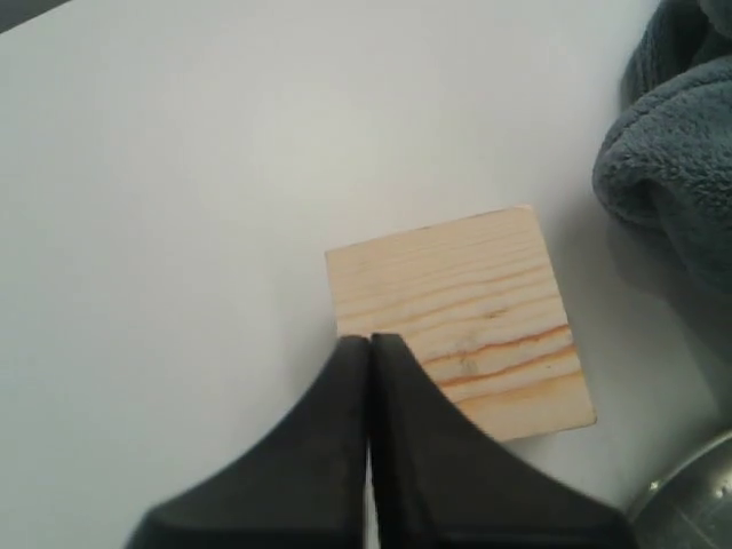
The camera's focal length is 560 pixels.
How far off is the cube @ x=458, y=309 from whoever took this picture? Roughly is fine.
From where the picture was taken, the cube @ x=458, y=309 is about 20 cm away.

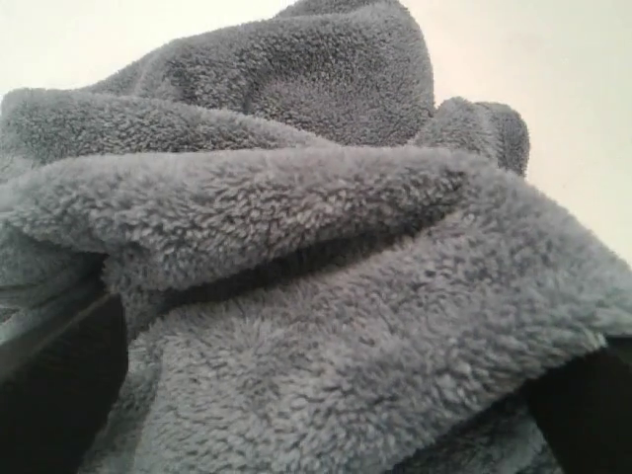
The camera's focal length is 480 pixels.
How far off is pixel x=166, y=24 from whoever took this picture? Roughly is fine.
From where the picture was taken, pixel x=166, y=24 is about 28 cm away.

